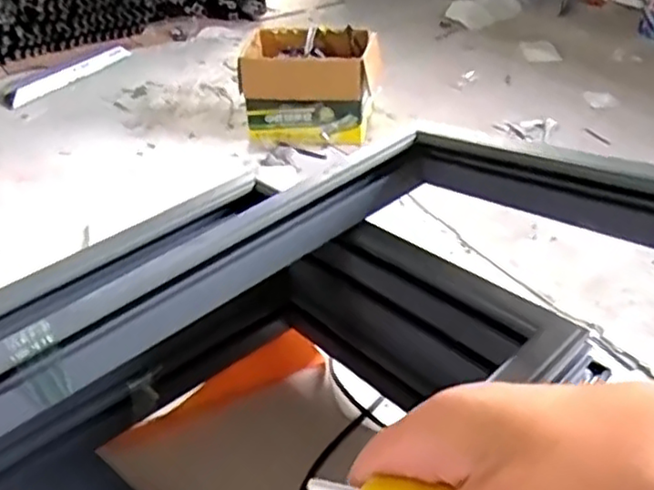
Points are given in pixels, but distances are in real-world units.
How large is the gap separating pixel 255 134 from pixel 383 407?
3.287 ft

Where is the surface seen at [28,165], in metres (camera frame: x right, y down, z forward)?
(-0.774, -0.207, 1.766)

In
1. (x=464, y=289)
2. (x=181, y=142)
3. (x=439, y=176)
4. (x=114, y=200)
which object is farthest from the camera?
(x=181, y=142)

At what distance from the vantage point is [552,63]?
7.538ft

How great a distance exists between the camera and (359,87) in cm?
172.7

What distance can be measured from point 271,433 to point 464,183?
482 mm

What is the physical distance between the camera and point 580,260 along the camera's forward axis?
1.342 meters

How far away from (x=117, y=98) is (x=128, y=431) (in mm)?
1466

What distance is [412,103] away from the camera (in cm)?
206.1

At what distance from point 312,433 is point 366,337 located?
0.602ft

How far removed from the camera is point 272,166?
1731 millimetres

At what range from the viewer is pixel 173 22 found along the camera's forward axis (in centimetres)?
265.3

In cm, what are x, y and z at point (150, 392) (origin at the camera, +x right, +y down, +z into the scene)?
(-25.1, 20.9, 96.8)

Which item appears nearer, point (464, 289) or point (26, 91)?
point (464, 289)

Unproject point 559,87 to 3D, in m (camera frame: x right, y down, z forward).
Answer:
(0.715, -0.483, 2.092)

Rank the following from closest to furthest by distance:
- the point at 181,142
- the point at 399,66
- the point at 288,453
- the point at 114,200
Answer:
the point at 288,453 < the point at 114,200 < the point at 181,142 < the point at 399,66

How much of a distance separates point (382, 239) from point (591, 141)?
4.062ft

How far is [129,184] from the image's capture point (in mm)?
1701

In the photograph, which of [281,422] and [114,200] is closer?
[281,422]

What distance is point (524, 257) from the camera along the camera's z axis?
54.69 inches

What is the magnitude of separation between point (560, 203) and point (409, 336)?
0.891ft

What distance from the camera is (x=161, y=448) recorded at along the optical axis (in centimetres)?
96.5

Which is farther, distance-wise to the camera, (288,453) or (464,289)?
(288,453)
